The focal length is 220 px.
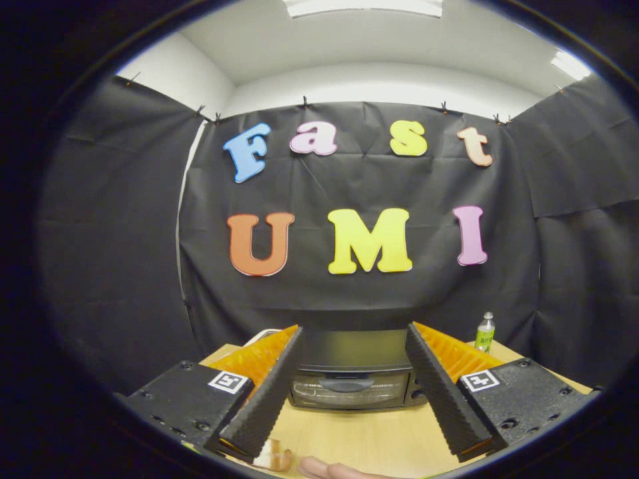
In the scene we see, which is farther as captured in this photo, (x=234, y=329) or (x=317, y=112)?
(x=317, y=112)

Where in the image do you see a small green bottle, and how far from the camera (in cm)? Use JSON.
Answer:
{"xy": [485, 332], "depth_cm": 47.4}

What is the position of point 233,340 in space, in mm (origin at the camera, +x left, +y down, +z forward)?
(451, 555, 914)

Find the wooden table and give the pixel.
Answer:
[358, 436]

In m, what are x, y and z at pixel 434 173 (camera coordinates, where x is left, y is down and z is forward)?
(-0.572, -0.396, 0.954)

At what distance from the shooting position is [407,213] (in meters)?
0.935

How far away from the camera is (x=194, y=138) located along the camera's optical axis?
43.11 inches

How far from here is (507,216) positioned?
82.7 cm

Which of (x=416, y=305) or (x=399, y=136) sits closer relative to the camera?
(x=416, y=305)

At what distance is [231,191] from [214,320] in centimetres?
75.2

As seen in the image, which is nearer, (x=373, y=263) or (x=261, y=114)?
(x=373, y=263)

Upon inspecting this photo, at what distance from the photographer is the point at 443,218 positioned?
0.894 m

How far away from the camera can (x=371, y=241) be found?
3.031 feet

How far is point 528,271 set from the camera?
73.3cm

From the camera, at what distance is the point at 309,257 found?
0.938 metres

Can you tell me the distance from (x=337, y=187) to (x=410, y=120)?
69.4cm

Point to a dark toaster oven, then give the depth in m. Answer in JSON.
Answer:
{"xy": [351, 372], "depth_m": 0.352}

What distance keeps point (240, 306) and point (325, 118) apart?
4.015 ft

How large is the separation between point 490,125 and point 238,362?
5.898ft

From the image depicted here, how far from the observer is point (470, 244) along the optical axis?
82.1 centimetres
